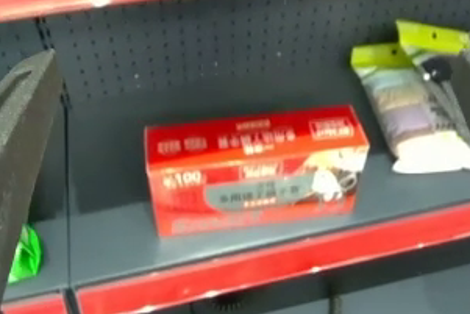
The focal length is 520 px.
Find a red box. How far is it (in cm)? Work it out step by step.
Position in the image: (258, 171)
Edges: (149, 183), (366, 157)
Apparent span = sqrt((366 - 149)^2 + (183 - 157)^2) = 219 px
Physical span ≈ 23.5 cm
Distance = focal length * physical span / apparent span = 520 * 23.5 / 219 = 55.8 cm
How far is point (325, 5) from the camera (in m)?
0.76
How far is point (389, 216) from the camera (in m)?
0.62
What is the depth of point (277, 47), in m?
0.80
